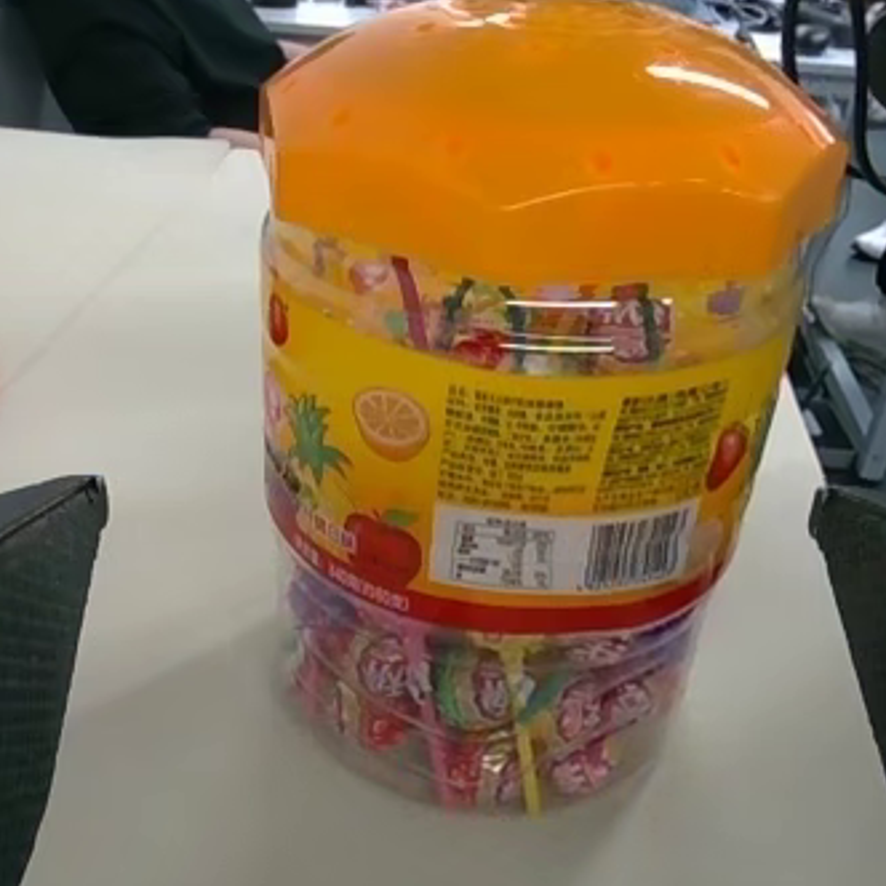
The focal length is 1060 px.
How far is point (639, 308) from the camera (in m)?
0.199
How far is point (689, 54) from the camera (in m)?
0.210
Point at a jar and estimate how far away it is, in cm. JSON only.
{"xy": [535, 409], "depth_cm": 20.8}
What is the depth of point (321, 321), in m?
0.225
